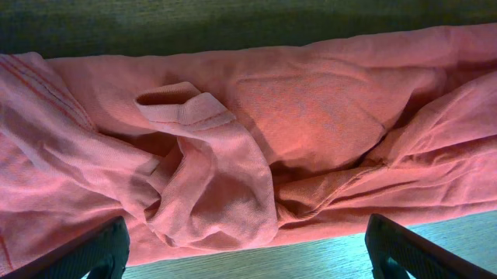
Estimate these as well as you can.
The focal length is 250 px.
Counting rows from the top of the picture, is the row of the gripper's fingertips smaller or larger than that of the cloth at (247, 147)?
larger
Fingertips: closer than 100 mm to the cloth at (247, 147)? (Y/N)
Y
